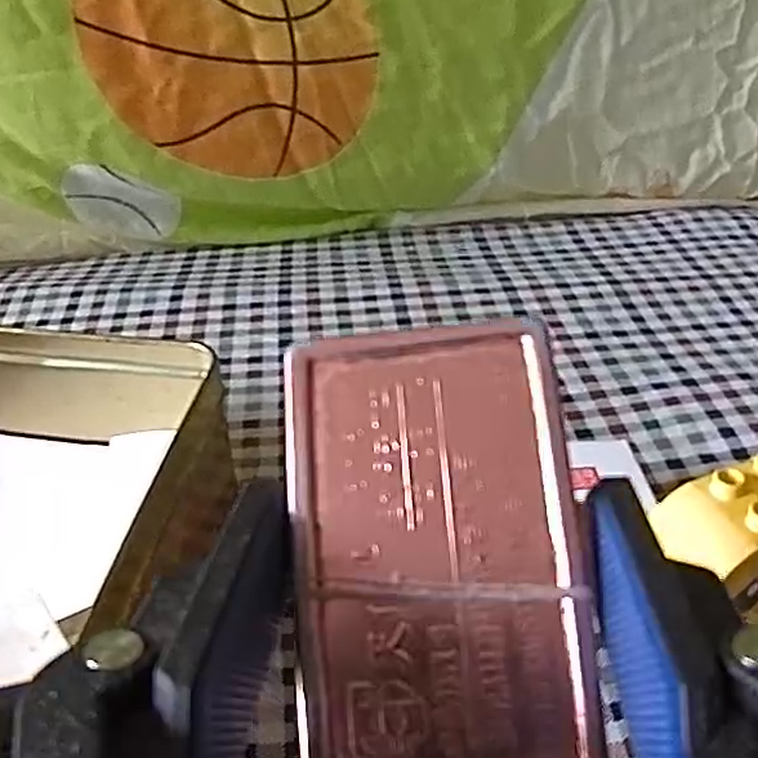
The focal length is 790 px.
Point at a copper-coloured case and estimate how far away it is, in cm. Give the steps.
Location: (447, 579)
Edge pixels: (296, 581), (582, 555)
Span in pixels = √((582 - 296)² + (581 - 555)²) = 287 px
True span ≈ 4.0 cm
Depth = focal length × true span / span in pixels = 790 × 4.0 / 287 = 11.0 cm
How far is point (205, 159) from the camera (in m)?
0.39
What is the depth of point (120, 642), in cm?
7.7
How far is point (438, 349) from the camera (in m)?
0.12
